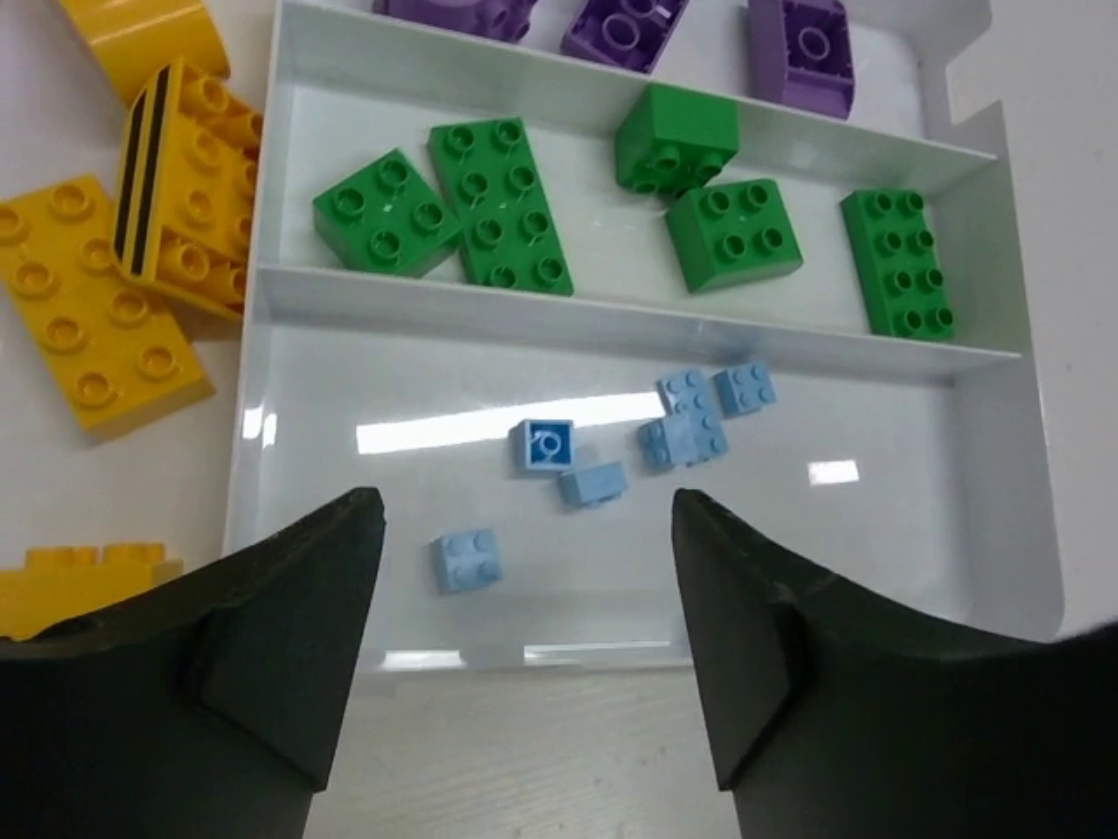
Suppose someone pokes the shallow white divided plastic tray at [386, 383] so it slides right in the picture; does it go toward the centre or away from the centre of the frame?
Answer:
toward the centre
Which half of the photo should I crop off to keep the part of the shallow white divided plastic tray at [386, 383], left or right?
Answer:
right
